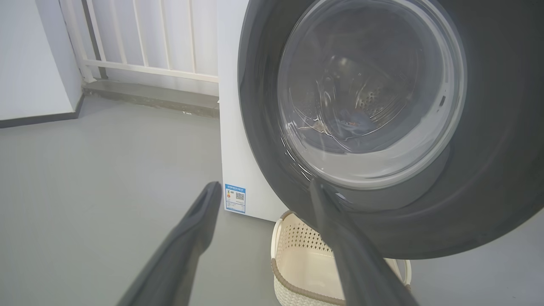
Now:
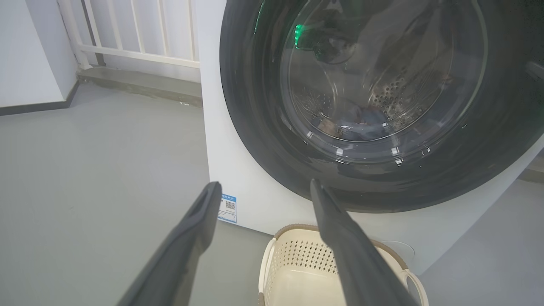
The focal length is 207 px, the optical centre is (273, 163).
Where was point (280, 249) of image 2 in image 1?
[285, 231]
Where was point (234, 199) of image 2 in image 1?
[244, 190]
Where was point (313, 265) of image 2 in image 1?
[313, 246]
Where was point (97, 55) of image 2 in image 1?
[100, 69]
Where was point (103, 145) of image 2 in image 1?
[115, 151]
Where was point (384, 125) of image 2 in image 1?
[369, 123]
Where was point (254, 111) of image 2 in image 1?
[263, 112]
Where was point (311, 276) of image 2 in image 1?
[313, 256]
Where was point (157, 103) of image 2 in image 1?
[161, 113]
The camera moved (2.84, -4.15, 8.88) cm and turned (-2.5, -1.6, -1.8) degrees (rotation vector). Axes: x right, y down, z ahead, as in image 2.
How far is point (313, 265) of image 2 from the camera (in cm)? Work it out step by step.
Match in image 1: (313, 246)
Lens distortion: small
With the camera's turn undone = (313, 246) rotated by (2.5, 1.6, 1.8) degrees = (316, 237)
Disparity in y = 237 - 265 = -28 px
Pixels from centre = 237 - 163 = 74 px
Depth = (focal length × move down - pixels from centre × move ahead) / disparity = (207 × (-4.15) - 74 × 8.88) / (-28) = (-859.05 - 657.12) / (-28) = -1516.17 / (-28) = 54.1 cm
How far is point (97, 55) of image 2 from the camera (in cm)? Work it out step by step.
Match in image 1: (100, 69)
Lens distortion: too large to triangulate
Estimated depth ≈ 141.8 cm
